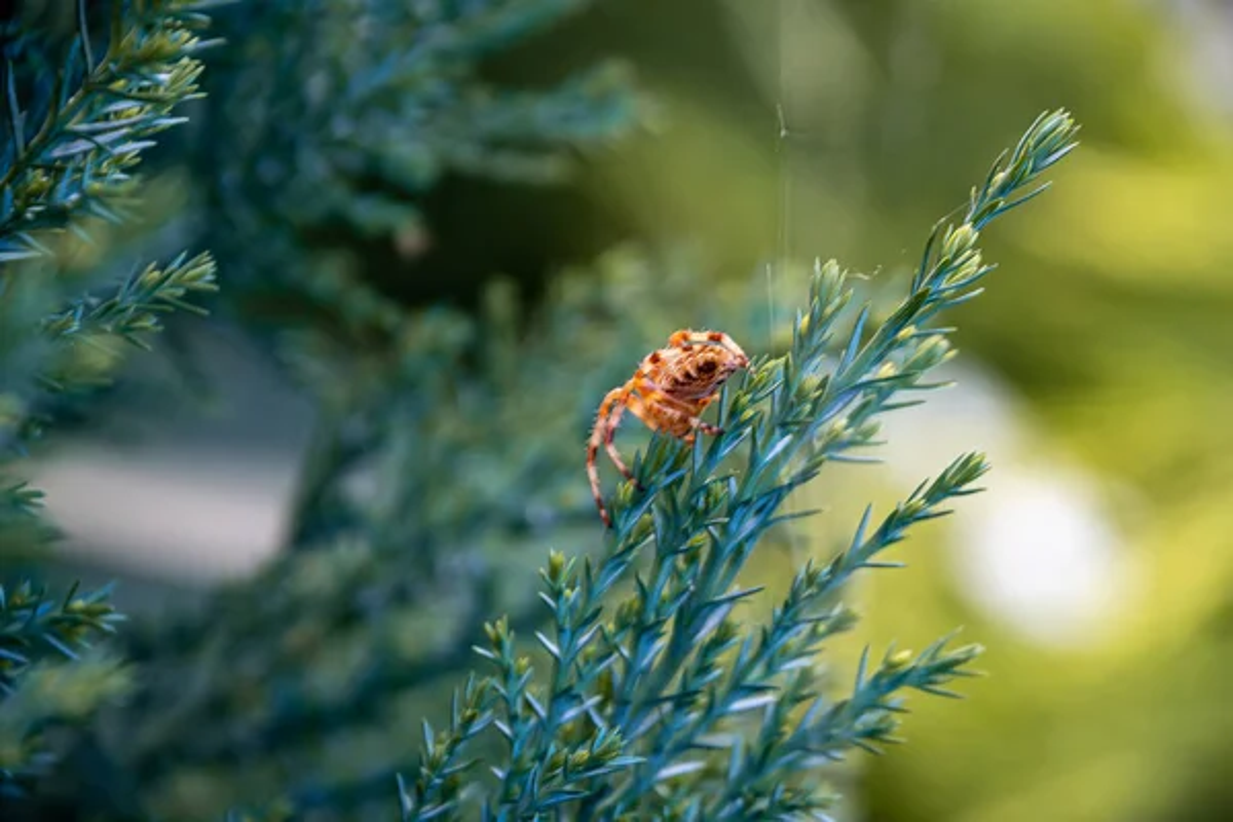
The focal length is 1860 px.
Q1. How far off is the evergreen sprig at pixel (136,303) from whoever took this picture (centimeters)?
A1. 19.6

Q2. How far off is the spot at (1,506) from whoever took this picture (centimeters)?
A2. 19.9

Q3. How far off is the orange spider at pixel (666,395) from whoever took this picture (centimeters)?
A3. 21.2

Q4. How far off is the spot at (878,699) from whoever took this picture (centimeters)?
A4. 20.7

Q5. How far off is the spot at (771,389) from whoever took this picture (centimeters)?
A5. 19.4

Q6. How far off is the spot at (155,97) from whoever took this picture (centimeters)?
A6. 18.6

